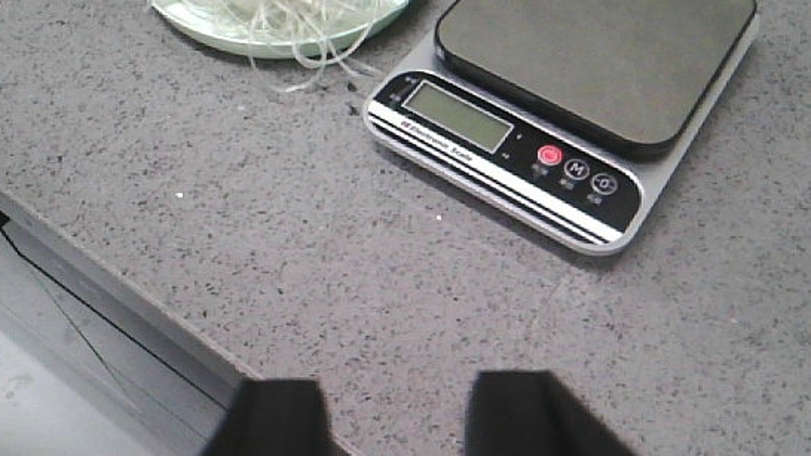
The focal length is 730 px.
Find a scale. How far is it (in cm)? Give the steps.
Location: (557, 94)
Edge pixels: (457, 0), (689, 141)
Size in the image = sqrt((689 - 457)**2 + (141 - 0)**2) = 271 px
True size ~ 14.0 cm
Depth = focal length * true size / size in the image = 730 * 14.0 / 271 = 37.7 cm
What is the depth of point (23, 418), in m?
1.165
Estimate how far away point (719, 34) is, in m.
0.387
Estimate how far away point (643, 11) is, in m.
0.395
